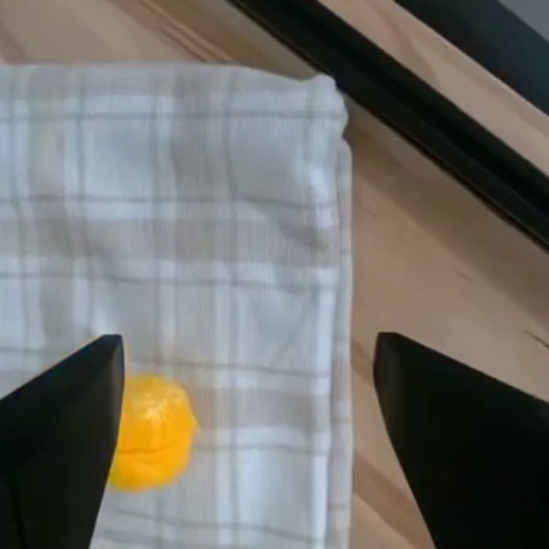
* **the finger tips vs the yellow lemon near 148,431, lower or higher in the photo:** Higher.
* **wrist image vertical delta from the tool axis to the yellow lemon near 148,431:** Down: 0.081 meters.
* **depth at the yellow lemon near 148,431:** 0.211 meters.
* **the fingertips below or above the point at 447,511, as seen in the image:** Above.
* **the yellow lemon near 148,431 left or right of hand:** Left.
